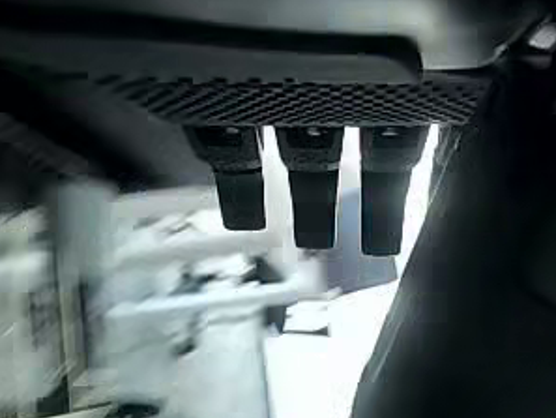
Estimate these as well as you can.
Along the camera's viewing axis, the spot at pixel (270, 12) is 2.5 in out.
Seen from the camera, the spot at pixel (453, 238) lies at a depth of 2.8 in.
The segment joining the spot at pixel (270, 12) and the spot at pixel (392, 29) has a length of 0.5 in.
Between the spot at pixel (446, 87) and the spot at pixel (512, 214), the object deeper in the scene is the spot at pixel (446, 87).
